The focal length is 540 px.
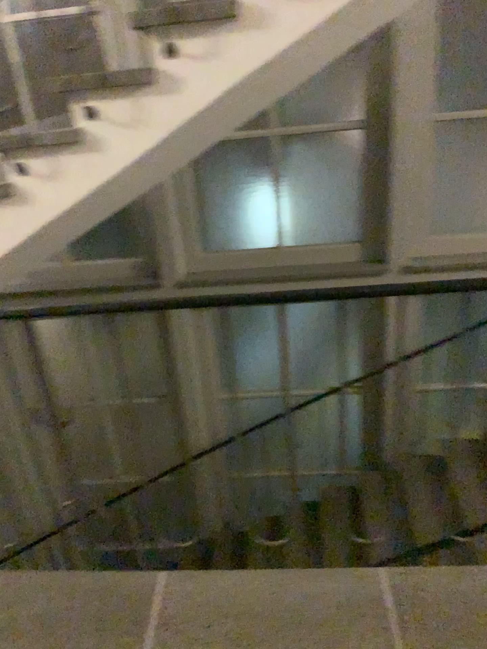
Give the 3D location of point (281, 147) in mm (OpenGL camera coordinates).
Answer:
(275, 1196, -3803)

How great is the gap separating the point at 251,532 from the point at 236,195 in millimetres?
2835

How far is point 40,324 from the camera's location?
432 cm

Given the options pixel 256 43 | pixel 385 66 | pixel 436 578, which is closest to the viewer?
pixel 436 578

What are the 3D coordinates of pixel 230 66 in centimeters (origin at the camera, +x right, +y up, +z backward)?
(-4, 84, -180)

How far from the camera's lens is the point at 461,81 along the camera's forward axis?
3.46m

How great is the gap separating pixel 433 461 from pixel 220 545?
1880 mm

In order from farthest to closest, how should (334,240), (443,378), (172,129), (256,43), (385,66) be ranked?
(443,378), (334,240), (385,66), (172,129), (256,43)

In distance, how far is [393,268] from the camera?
13.3 feet

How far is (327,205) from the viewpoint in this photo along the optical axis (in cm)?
393

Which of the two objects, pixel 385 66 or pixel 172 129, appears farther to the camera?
pixel 385 66

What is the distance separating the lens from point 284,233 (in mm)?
4051

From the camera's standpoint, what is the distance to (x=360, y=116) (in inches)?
144

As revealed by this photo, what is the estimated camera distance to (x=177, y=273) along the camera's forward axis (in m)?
4.11

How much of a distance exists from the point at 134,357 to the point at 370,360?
192 cm

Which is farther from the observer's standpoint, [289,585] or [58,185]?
[58,185]

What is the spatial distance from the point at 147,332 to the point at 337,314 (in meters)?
1.54

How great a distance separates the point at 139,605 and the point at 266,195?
297 centimetres

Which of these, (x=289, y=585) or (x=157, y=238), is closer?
(x=289, y=585)

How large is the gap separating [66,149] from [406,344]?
3258 millimetres

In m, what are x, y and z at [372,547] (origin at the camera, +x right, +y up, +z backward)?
(0.92, -1.62, -3.81)

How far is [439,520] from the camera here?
146 inches

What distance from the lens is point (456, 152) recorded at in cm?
364
